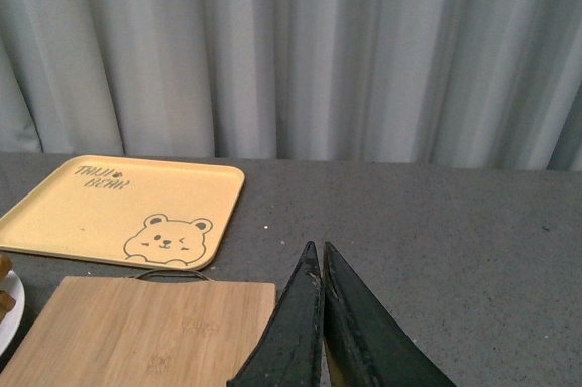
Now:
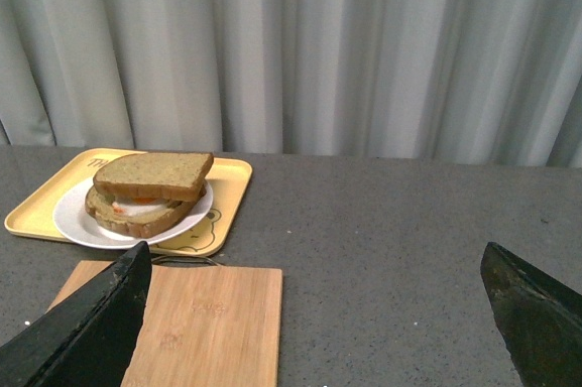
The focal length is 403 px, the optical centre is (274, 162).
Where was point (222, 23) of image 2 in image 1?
[212, 26]
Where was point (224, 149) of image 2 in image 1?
[216, 155]
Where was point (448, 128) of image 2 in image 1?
[445, 131]
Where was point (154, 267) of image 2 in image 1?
[142, 283]
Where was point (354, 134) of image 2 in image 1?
[350, 138]
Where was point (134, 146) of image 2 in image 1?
[124, 152]
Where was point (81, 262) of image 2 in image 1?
[65, 278]
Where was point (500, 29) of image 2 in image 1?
[499, 31]
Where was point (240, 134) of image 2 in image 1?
[233, 139]
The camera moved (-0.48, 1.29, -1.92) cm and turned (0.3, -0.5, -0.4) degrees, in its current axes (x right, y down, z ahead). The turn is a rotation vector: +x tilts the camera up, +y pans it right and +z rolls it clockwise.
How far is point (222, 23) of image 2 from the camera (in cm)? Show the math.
In image 1: (212, 26)
Lens distortion: small
With the camera's turn undone = (212, 26) rotated by (-0.3, 0.5, 0.4) degrees = (217, 28)
Parallax in x = 217 - 222 = -5 px, too small to triangulate
Depth ≈ 64.1 cm
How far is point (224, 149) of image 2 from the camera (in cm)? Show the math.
In image 1: (216, 155)
Lens distortion: small
With the camera's turn undone = (216, 155) rotated by (-0.3, 0.5, 0.4) degrees = (220, 157)
Parallax in y = 157 - 149 = 8 px, too small to triangulate
Depth ≈ 76.0 cm
